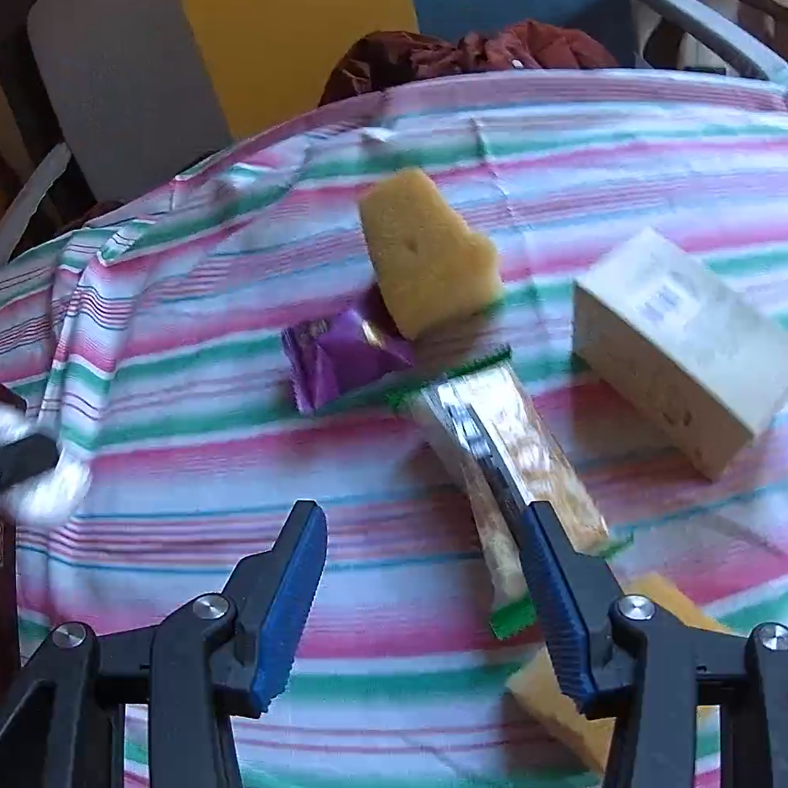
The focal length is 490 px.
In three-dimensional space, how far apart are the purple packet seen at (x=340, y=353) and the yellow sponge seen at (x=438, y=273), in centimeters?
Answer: Roughly 5.7 cm.
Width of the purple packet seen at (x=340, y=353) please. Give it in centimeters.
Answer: Close to 3.7 cm.
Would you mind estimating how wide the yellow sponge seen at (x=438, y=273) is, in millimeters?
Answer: Probably around 48 mm.
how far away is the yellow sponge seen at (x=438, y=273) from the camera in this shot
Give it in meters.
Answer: It's 0.216 m away.
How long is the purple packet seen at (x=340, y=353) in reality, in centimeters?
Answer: That's around 5.4 cm.
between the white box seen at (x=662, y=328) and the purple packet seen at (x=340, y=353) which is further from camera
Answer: The purple packet, by depth.
